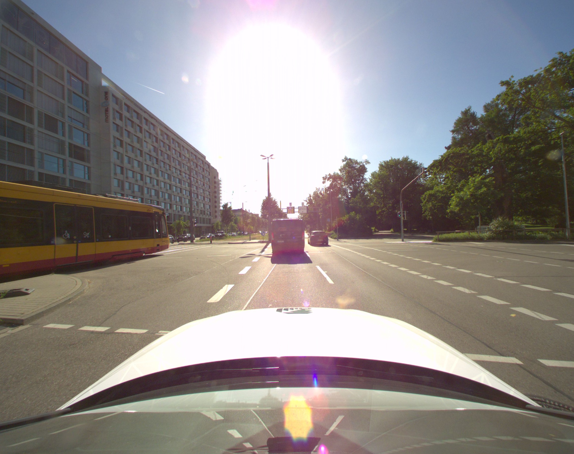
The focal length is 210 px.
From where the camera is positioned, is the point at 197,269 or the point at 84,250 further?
the point at 84,250

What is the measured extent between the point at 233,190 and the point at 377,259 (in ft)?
85.9

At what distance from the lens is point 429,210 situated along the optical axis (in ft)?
95.9

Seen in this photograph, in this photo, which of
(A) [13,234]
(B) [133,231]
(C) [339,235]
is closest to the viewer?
(A) [13,234]

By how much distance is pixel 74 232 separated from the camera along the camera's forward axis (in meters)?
8.81

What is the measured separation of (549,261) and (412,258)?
4763mm

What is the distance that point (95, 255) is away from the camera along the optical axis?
9.72 meters

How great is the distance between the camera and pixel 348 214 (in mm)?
36516

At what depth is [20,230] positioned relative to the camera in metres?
7.21

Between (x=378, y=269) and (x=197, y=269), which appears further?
(x=197, y=269)

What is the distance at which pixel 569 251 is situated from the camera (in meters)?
10.8

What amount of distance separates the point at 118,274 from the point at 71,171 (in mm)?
44383

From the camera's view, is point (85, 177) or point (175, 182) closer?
point (85, 177)

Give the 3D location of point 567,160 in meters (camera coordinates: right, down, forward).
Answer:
(25.48, -5.93, 19.80)

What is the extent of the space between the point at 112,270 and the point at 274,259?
6.64 metres

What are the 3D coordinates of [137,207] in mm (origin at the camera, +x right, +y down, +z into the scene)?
(-8757, -1020, 12227)

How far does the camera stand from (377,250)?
13937mm

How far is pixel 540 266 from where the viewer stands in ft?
24.4

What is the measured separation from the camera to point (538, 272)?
647 centimetres

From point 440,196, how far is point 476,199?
7898mm

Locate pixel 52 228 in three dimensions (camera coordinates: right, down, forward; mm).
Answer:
(-9530, 110, 8574)

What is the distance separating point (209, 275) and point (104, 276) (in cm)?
357

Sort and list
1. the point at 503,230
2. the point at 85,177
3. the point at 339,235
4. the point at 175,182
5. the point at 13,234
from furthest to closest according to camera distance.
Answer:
the point at 175,182
the point at 85,177
the point at 339,235
the point at 503,230
the point at 13,234
